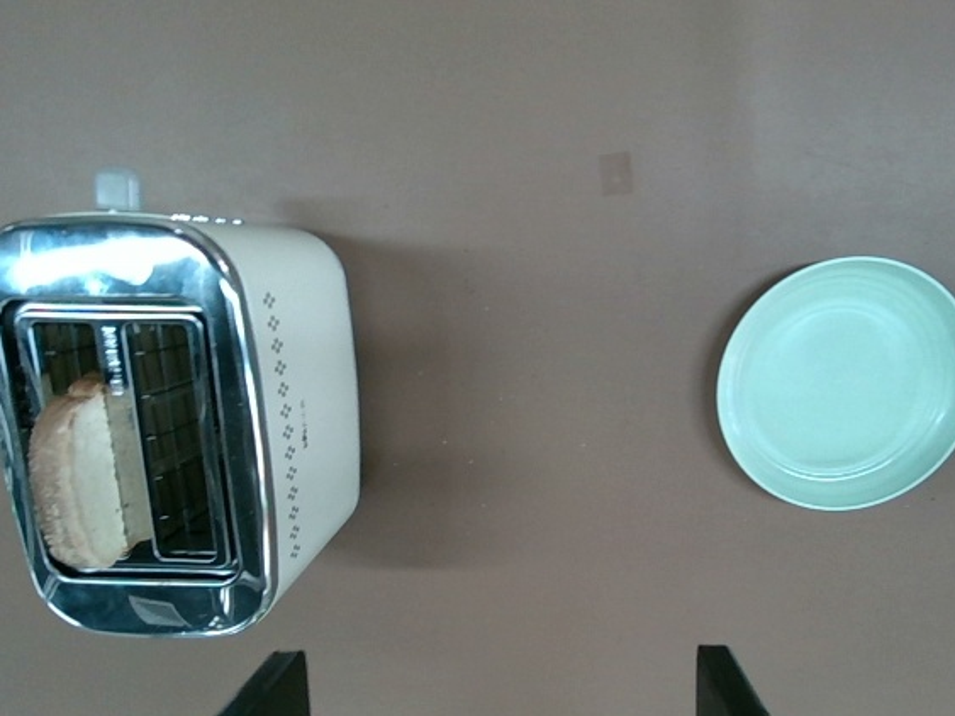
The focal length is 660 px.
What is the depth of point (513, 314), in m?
0.52
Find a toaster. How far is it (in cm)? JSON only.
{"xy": [209, 323], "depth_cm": 34.8}
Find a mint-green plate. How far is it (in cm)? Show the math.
Position in the image: (850, 380)
Opposite edges: (848, 258), (848, 508)
Size in pixels = 508 - 258 = 250 px
Real size ≈ 19.7 cm
Depth = focal length * real size / size in pixels = 660 * 19.7 / 250 = 52.0 cm
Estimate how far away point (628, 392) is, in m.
0.53
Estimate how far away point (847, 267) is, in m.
0.48
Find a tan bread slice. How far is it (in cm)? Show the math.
Position in the image: (73, 462)
Opposite edges: (58, 397), (98, 567)
Size in pixels = sqrt((98 - 58)^2 + (567 - 397)^2) = 175 px
Real size ≈ 9.4 cm
Depth = focal length * real size / size in pixels = 660 * 9.4 / 175 = 35.5 cm
